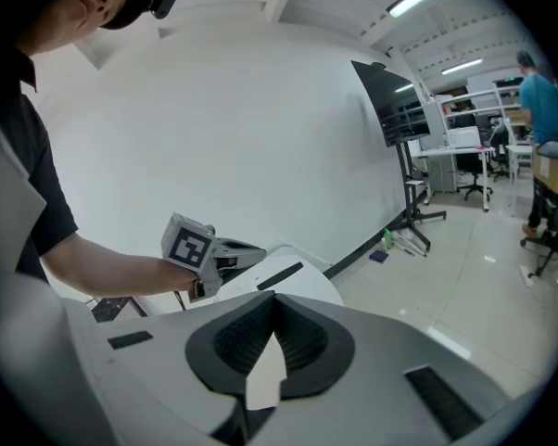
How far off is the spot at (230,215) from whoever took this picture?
Approximately 88.3 centimetres
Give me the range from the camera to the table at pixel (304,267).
Approximately 80.5 centimetres
